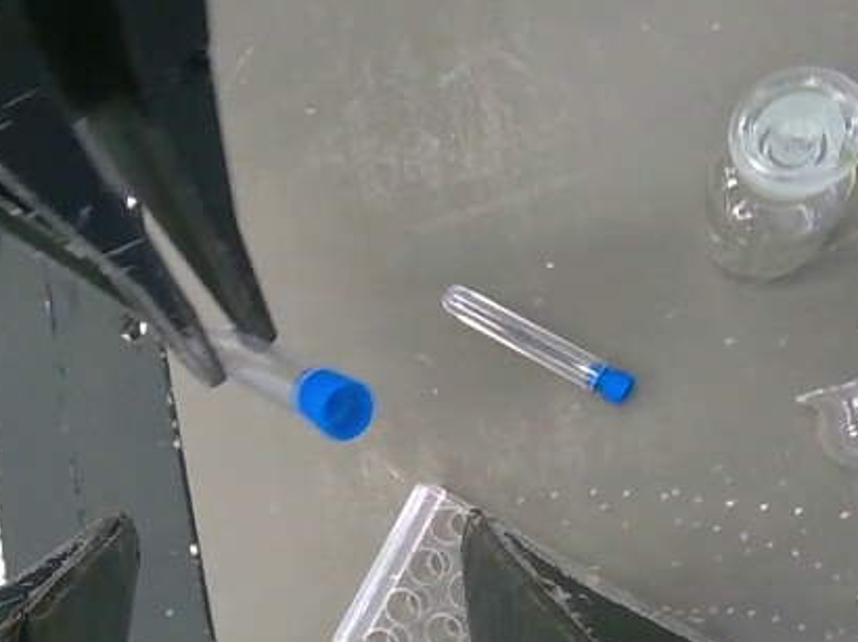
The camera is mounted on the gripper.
- What is the forward (approach-axis) distance from the jaw tips to the blue cap at (335, 402)?
A: 0.028 m
B: 0.047 m
C: 0.016 m
D: 0.079 m
- A
- How much left-right adjustment before the fingers are lined up with the blue cap at (335, 402)?
- right: 0.007 m
